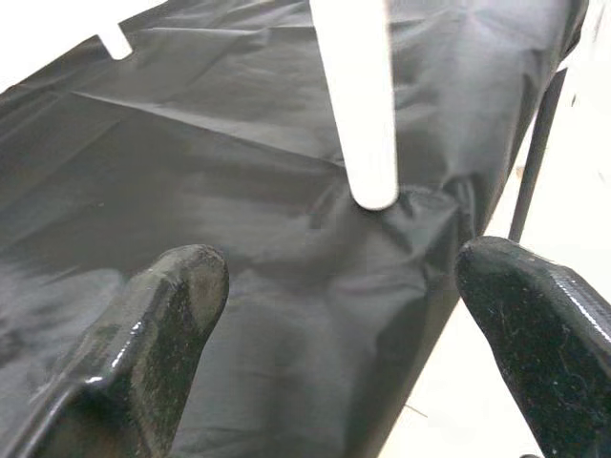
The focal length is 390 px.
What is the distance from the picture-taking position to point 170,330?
0.069 meters

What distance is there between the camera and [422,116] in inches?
10.12

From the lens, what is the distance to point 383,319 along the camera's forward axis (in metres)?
0.178

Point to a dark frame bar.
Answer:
(536, 153)

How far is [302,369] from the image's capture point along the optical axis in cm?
16.4

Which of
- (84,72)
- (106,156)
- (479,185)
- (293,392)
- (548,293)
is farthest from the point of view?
(84,72)

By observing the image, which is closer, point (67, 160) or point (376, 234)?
point (376, 234)

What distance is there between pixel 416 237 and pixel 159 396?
15.7 centimetres

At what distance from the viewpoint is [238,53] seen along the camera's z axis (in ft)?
1.248

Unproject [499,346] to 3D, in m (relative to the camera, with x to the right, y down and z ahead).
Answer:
(0.041, 0.026, 0.084)

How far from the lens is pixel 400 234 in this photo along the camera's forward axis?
0.669 ft

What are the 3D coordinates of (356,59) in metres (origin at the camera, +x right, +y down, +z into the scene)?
(0.018, -0.066, 0.151)

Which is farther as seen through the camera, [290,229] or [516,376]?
[290,229]

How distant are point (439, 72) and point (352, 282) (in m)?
0.186

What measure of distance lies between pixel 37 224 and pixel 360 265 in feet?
0.754

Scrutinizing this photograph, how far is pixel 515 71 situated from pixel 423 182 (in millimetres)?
128

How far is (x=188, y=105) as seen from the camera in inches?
13.25

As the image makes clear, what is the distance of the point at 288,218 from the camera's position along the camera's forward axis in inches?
8.70
